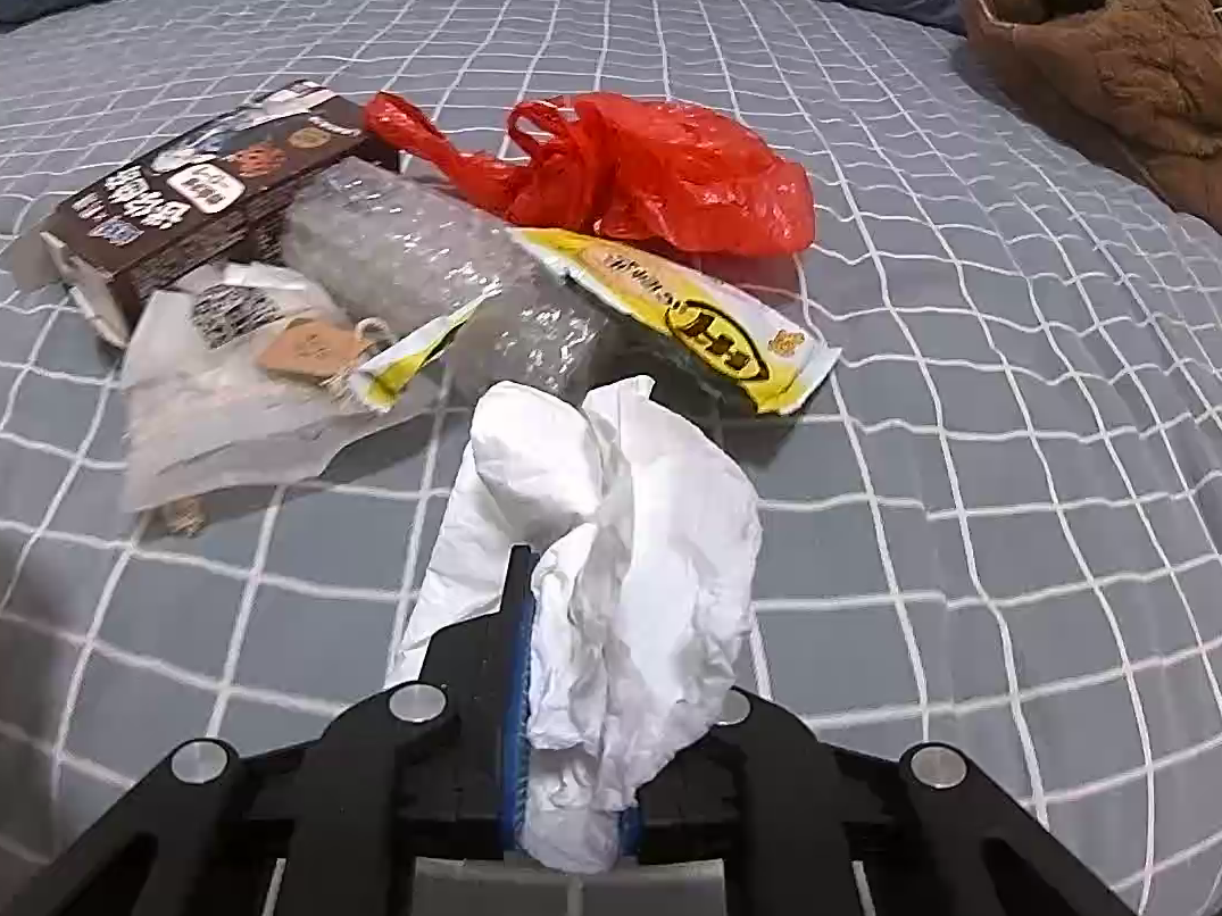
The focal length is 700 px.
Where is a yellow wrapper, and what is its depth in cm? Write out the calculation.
Position in the image: (696, 324)
Endpoints: (579, 234), (814, 392)
Size in pixels = √((814 − 579)² + (392 − 234)²) = 283 px
Real size ≈ 10.3 cm
Depth = focal length × real size ÷ size in pixels = 700 × 10.3 ÷ 283 = 25.5 cm
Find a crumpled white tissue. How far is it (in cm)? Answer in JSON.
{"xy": [616, 523], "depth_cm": 9.2}
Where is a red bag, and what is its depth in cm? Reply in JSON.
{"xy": [650, 171], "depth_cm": 27.4}
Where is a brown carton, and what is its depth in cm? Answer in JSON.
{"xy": [207, 205], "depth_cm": 25.0}
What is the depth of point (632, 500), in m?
0.091
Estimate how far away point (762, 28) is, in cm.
61.5
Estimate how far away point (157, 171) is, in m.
0.267
